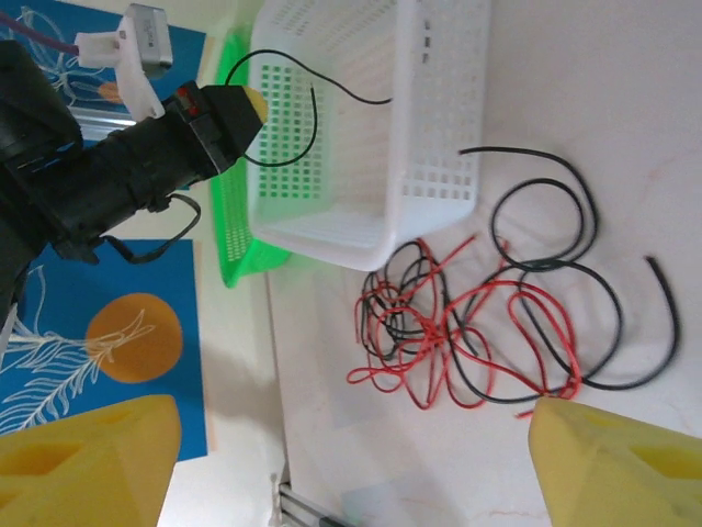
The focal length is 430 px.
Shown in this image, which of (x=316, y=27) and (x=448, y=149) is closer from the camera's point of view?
(x=448, y=149)

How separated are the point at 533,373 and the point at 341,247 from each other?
16.2 centimetres

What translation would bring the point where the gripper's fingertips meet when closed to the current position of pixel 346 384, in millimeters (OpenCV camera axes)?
(-5, 122, 460)

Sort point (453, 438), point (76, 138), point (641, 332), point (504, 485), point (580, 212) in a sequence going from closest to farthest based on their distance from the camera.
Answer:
point (641, 332)
point (580, 212)
point (76, 138)
point (504, 485)
point (453, 438)

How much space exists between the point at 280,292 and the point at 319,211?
0.27 m

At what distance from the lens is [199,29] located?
0.68m

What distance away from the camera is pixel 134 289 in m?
0.80

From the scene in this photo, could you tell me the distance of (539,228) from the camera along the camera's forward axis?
0.29 m

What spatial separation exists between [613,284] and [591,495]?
8.08 inches

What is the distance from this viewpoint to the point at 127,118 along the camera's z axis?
84.8cm

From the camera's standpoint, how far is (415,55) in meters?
0.24

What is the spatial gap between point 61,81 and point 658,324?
0.91m

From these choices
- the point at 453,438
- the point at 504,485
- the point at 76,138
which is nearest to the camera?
the point at 76,138

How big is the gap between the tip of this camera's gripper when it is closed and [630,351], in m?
0.21

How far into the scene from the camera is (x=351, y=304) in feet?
1.75

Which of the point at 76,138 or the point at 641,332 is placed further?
the point at 76,138

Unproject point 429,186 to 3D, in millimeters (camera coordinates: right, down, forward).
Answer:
(53, -51, 283)

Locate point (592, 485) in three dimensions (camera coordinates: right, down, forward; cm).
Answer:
(4.1, 3.8, 7.2)

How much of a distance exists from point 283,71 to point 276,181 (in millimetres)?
136

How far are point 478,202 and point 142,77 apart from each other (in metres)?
0.27

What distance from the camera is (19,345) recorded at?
0.70 metres

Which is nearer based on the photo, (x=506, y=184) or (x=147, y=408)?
(x=147, y=408)

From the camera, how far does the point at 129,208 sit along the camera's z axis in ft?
1.01

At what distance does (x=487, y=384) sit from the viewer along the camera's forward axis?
1.088 feet

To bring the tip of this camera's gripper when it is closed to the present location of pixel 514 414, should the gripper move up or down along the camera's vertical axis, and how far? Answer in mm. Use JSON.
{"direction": "down", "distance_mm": 75}

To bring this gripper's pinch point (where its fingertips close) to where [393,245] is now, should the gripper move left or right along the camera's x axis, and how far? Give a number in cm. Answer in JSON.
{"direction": "right", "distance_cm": 2.5}

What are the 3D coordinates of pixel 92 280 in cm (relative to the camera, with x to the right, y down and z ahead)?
(-46.3, 3.1, 77.3)
